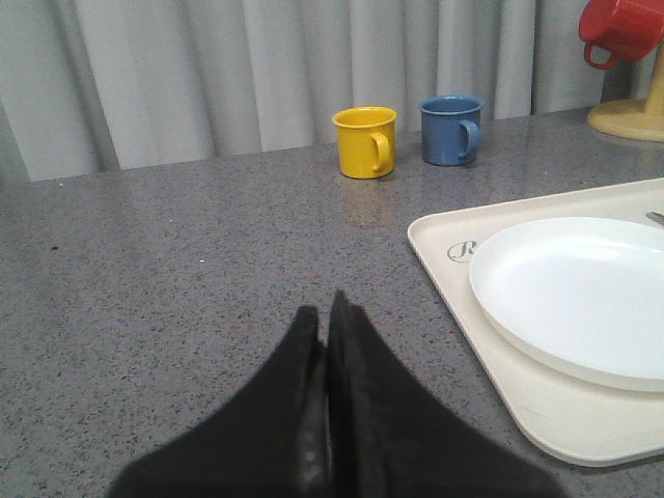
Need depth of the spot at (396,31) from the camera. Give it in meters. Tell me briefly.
The depth is 0.684 m.

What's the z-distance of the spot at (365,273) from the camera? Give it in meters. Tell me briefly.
I'd say 0.429 m.

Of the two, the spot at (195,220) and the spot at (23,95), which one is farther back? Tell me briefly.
That would be the spot at (23,95).

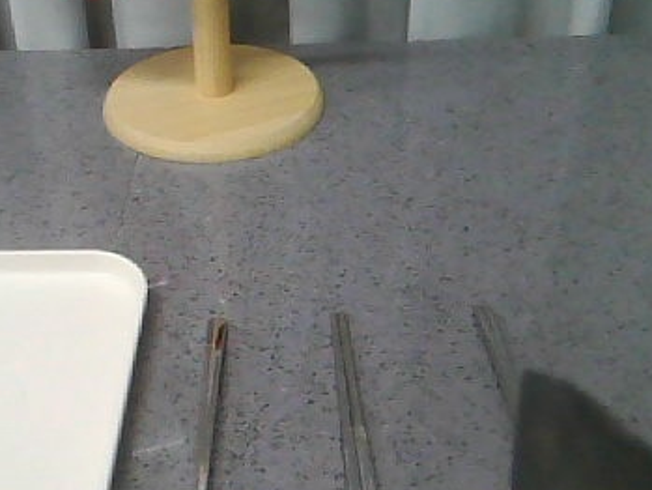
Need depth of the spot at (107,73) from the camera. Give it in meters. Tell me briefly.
The depth is 0.659 m.

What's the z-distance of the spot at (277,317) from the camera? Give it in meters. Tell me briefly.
I'd say 0.453 m.

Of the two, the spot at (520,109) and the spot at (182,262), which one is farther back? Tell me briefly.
That would be the spot at (520,109).

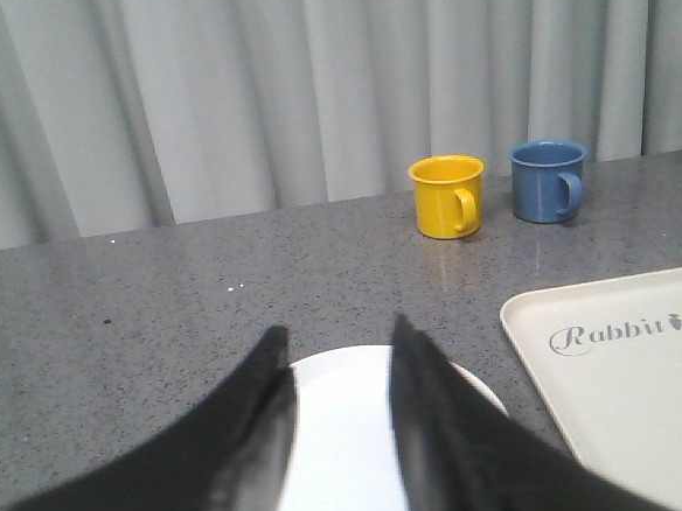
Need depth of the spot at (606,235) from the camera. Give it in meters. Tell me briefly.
The depth is 0.560 m.

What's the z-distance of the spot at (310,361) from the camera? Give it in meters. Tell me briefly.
I'd say 0.418 m.

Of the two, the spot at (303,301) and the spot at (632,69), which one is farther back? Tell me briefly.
That would be the spot at (632,69).

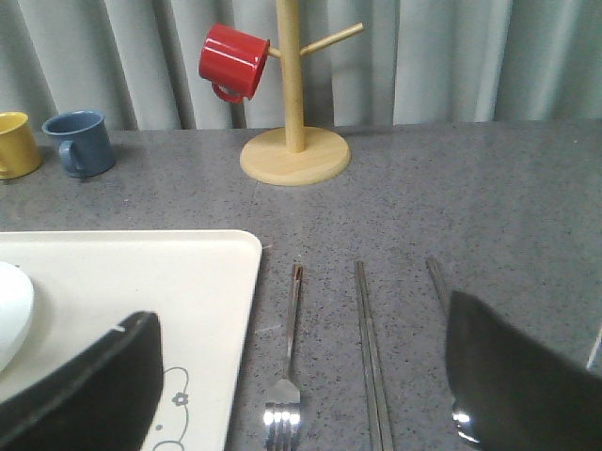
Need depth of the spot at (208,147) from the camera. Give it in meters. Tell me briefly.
The depth is 0.665 m.

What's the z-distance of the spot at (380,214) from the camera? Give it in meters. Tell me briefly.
I'd say 0.511 m.

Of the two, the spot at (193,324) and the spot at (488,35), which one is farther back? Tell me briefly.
That would be the spot at (488,35).

